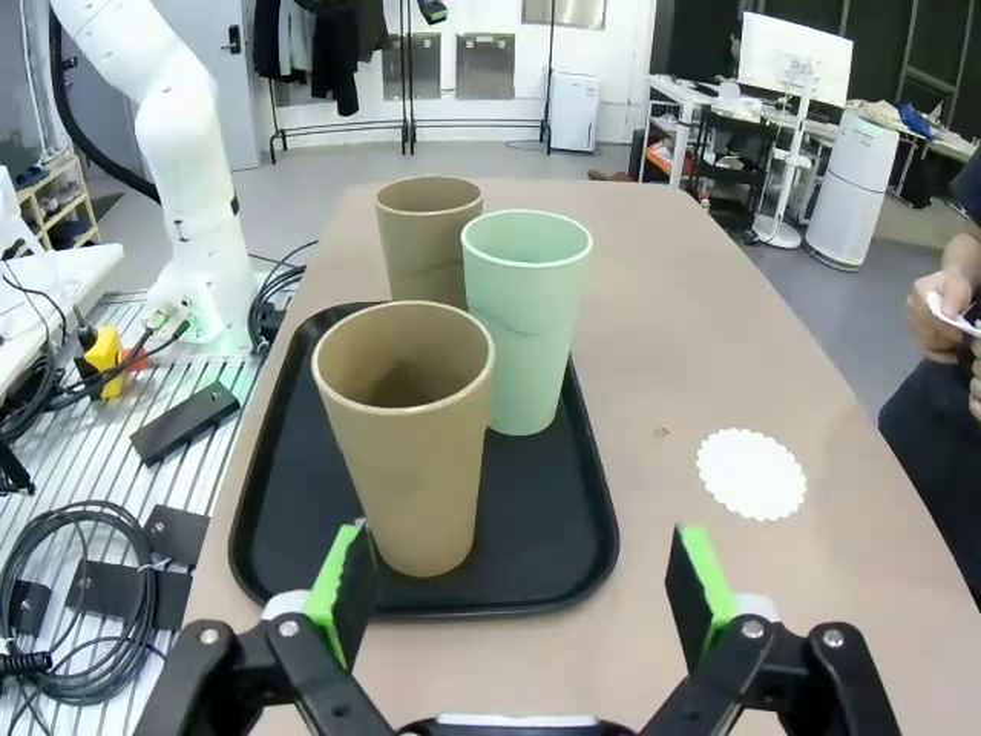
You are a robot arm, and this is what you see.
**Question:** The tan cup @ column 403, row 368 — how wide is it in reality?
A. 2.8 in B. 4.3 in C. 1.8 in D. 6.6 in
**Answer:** A

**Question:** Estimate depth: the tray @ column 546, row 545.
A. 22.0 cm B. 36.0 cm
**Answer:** B

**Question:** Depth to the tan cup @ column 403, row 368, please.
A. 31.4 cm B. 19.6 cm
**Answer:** A

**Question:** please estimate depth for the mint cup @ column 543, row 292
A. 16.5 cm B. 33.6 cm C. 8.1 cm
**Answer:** B

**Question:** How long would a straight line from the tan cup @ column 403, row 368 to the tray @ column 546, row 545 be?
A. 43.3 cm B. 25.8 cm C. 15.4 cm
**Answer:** C

